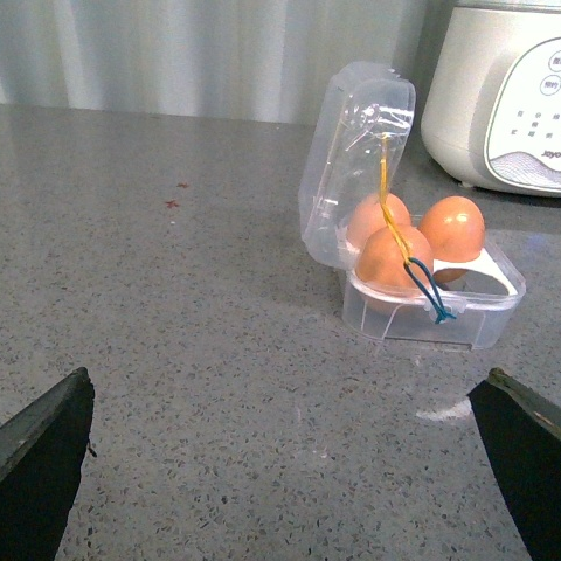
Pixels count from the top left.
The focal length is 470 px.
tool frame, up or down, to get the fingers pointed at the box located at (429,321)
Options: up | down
down

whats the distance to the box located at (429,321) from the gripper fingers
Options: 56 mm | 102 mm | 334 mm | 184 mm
184 mm

